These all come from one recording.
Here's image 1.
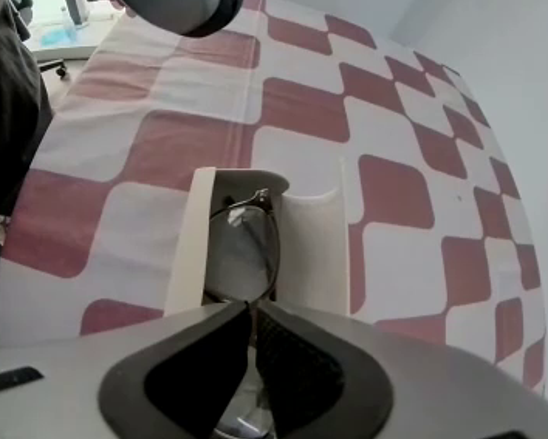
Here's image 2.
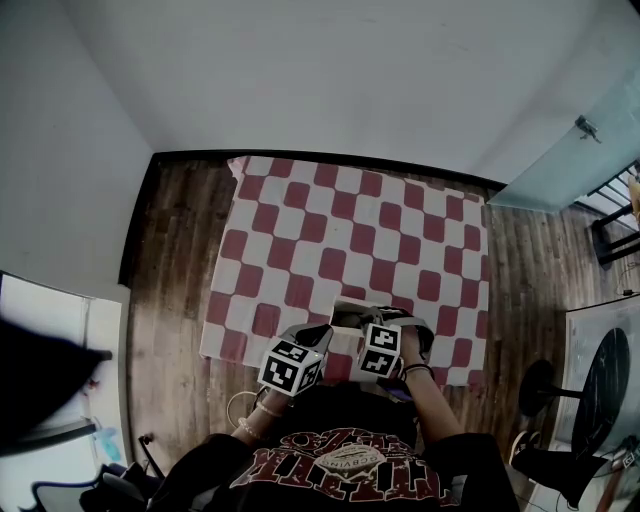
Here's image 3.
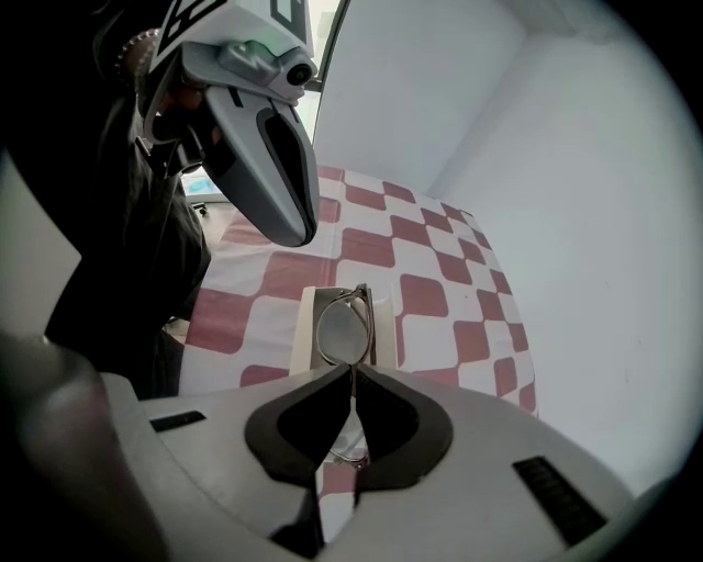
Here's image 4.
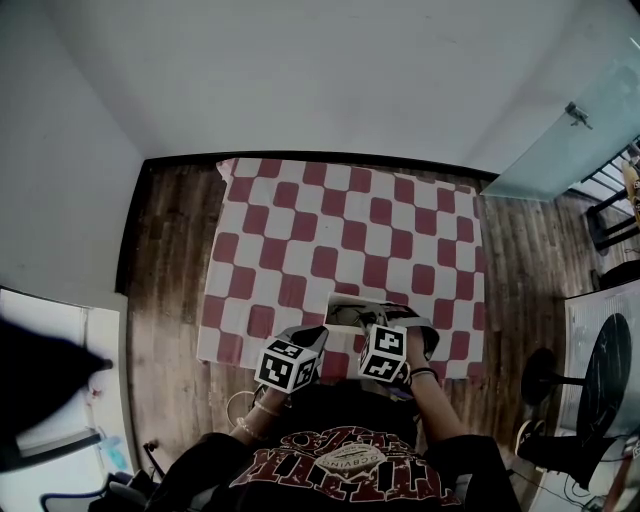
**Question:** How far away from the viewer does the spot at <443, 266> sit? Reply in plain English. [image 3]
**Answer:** Looks like 28.2cm.

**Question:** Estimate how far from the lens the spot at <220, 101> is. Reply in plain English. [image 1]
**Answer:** 17.4cm or so.

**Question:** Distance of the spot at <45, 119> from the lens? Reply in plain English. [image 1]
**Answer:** About 14.5cm.

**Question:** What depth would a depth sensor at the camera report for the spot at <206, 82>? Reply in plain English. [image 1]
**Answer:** It's 17.6cm away.

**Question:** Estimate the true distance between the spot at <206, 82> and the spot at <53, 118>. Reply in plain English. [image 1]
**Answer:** The distance is about 13.4cm.

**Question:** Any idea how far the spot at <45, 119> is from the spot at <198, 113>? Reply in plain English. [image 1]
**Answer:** Straight line: 15.4cm.

